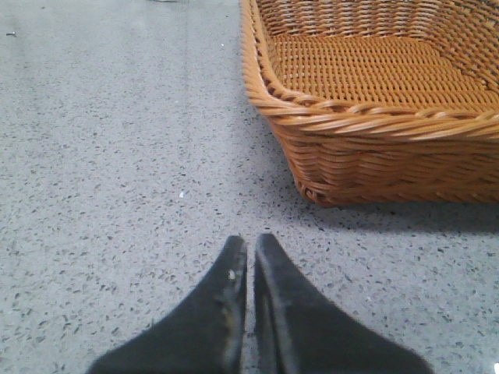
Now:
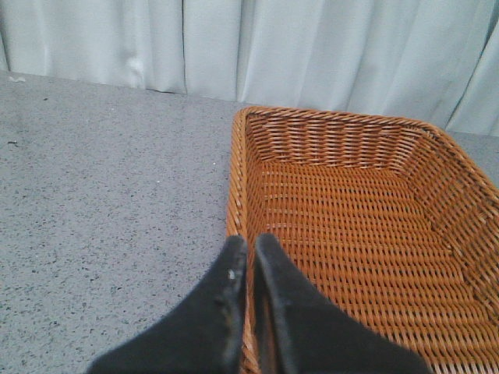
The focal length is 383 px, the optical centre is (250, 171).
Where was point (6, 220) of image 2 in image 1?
[8, 82]
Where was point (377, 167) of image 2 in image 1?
[398, 35]
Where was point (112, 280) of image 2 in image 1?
[124, 119]
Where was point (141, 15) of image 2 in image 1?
out of view
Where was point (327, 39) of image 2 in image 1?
out of view
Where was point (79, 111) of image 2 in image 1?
[78, 14]
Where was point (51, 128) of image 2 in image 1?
[50, 26]
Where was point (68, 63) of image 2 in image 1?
out of view
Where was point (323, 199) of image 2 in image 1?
[343, 58]
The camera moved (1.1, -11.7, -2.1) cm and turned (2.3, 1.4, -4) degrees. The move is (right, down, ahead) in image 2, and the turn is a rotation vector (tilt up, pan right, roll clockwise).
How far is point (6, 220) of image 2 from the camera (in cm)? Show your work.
In image 1: (8, 82)
Lens distortion: small
With the camera's turn undone = (8, 82) rotated by (-2.3, -1.4, 4) degrees = (3, 80)
Shift in y = 80 − 220 = -140 px
Pixels from centre = 80 − 171 = -91 px
Depth = (focal length × move down − pixels from centre × move ahead) ÷ shift = (383 × (-11.7) − (-91) × (-2.1)) ÷ (-140) = (-4481.1 − 191.1) ÷ (-140) = -4672.2 ÷ (-140) = 33.4 cm
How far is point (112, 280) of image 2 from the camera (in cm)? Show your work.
In image 1: (124, 119)
Lens distortion: small
With the camera's turn undone = (124, 119) rotated by (-2.3, -1.4, 4) degrees = (118, 125)
Shift in y = 125 − 280 = -155 px
Pixels from centre = 125 − 171 = -46 px
Depth = (focal length × move down − pixels from centre × move ahead) ÷ shift = (383 × (-11.7) − (-46) × (-2.1)) ÷ (-155) = (-4481.1 − 96.6) ÷ (-155) = -4577.7 ÷ (-155) = 29.5 cm
